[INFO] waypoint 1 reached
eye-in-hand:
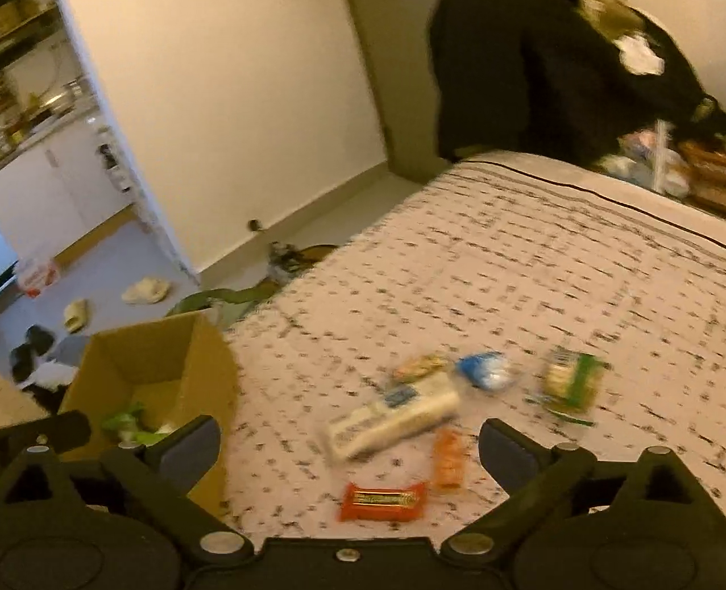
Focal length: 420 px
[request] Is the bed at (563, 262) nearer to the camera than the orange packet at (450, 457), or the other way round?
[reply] the orange packet
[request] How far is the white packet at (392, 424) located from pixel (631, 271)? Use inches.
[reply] approximately 12.1 in
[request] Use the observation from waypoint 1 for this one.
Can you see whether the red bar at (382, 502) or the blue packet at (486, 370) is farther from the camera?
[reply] the blue packet
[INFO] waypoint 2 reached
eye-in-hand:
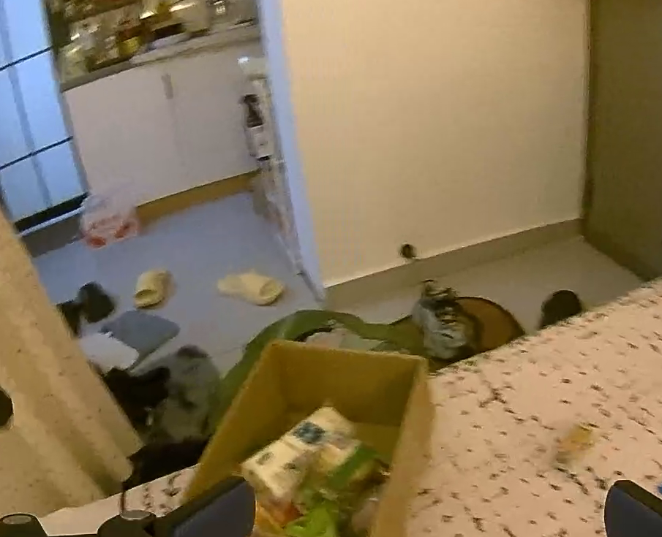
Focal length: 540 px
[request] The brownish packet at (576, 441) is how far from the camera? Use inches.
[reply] approximately 17.2 in
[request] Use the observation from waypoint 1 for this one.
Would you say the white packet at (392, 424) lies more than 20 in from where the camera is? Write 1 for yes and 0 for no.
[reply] 0
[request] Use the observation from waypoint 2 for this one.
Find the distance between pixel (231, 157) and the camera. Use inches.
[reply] approximately 98.6 in
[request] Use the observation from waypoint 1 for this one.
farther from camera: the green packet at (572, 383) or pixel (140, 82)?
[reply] pixel (140, 82)
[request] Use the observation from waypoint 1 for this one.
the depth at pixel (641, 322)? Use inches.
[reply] approximately 13.6 in
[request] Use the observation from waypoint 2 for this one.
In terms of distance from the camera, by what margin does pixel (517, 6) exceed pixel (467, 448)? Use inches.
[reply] approximately 33.6 in
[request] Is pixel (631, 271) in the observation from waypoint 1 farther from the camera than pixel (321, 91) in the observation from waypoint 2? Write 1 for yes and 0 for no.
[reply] 0
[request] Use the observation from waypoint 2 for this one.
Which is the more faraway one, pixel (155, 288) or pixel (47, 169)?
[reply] pixel (47, 169)
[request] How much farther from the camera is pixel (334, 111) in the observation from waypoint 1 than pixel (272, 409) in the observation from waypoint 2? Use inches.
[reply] 37.6 in
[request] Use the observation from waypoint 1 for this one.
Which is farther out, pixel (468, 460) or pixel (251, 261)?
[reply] pixel (251, 261)
